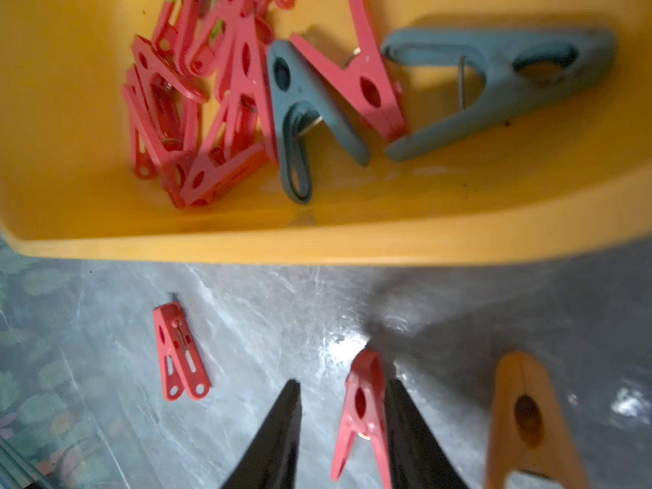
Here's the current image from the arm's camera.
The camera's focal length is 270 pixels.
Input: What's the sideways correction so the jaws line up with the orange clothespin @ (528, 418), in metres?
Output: right 0.058 metres
